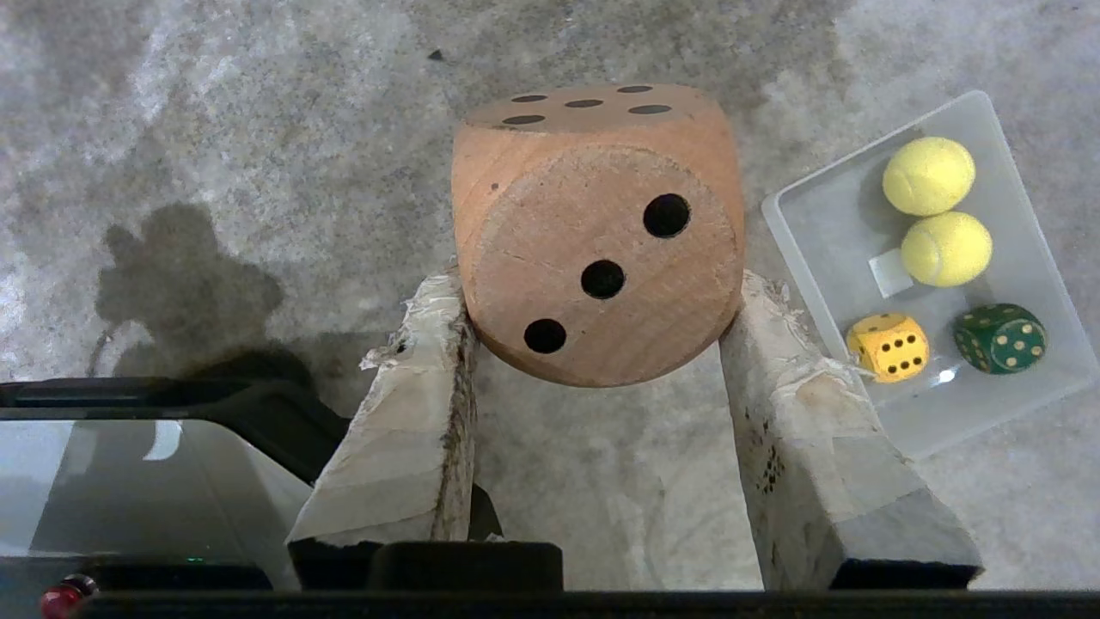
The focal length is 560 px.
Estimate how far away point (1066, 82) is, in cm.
48.3
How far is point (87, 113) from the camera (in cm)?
54.8
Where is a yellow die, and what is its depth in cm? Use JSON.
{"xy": [887, 346], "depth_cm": 48.3}
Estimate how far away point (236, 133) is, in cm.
54.1
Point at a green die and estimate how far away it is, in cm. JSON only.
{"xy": [999, 338], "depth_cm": 47.4}
